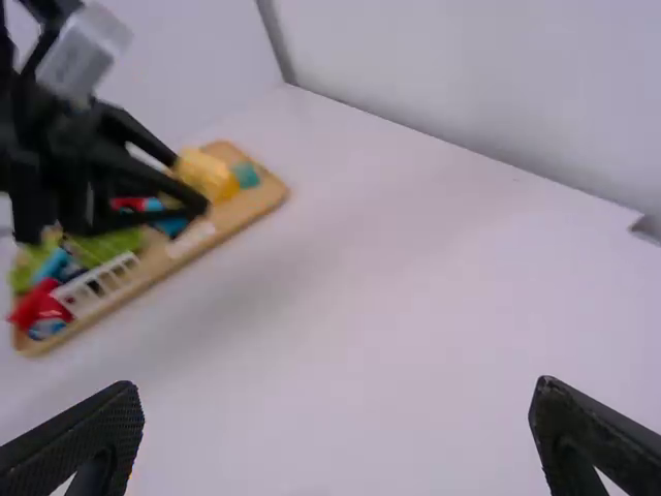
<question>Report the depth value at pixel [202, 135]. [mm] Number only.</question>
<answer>784</answer>
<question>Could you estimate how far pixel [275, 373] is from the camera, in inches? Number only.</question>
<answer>14.1</answer>
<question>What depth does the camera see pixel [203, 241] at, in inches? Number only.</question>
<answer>19.9</answer>
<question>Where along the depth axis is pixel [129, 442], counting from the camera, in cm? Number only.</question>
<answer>9.0</answer>
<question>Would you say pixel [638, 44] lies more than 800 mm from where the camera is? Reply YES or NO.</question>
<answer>NO.</answer>
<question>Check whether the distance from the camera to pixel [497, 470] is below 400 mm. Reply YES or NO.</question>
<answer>YES.</answer>
